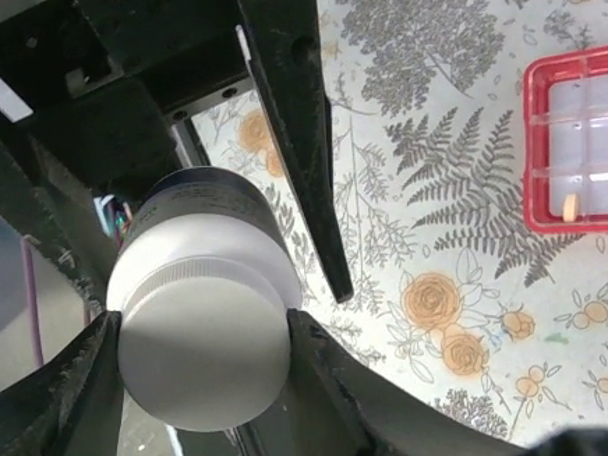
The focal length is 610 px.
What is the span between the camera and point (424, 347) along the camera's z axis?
0.434 m

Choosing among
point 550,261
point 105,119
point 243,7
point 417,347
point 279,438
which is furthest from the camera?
point 279,438

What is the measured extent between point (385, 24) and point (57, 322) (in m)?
0.439

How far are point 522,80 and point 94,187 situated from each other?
0.328 meters

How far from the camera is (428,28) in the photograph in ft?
1.573

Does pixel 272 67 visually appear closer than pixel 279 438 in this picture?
Yes

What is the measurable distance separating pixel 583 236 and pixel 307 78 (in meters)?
0.294

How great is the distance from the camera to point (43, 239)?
0.169m

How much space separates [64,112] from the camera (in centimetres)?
18.1

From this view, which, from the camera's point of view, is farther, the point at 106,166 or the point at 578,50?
the point at 578,50

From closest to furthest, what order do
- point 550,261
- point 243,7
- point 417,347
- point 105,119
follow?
point 243,7
point 105,119
point 550,261
point 417,347

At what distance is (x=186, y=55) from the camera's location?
0.653ft

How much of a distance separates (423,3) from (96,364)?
45.3cm

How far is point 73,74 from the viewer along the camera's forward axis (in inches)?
7.06

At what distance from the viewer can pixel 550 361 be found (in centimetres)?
39.7

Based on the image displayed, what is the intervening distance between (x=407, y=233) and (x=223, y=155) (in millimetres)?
192

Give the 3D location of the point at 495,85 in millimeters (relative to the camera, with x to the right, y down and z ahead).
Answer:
(130, -99, 447)

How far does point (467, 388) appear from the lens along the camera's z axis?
1.365ft

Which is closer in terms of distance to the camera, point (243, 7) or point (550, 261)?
point (243, 7)

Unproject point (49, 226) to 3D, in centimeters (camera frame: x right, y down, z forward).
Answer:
(-7.4, 0.0, 16.8)

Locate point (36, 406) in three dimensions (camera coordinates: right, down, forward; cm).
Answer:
(-3.8, 2.5, 8.0)

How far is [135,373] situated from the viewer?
0.127 metres

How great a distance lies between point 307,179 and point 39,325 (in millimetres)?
557
